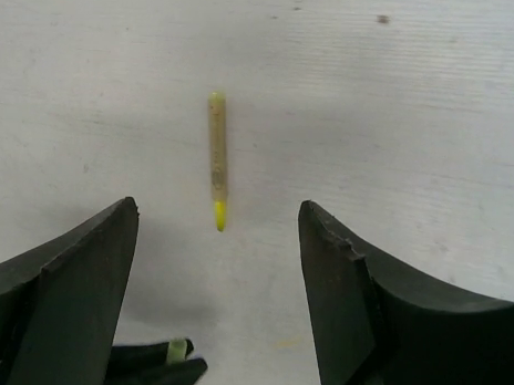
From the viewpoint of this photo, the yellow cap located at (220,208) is 32.6 cm away.
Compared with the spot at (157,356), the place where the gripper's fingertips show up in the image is higher.
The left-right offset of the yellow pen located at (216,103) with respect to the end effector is 0.8 cm to the left.
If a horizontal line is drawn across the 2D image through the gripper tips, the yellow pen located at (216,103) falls above it.
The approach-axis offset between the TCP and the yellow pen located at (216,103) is 14.8 cm.
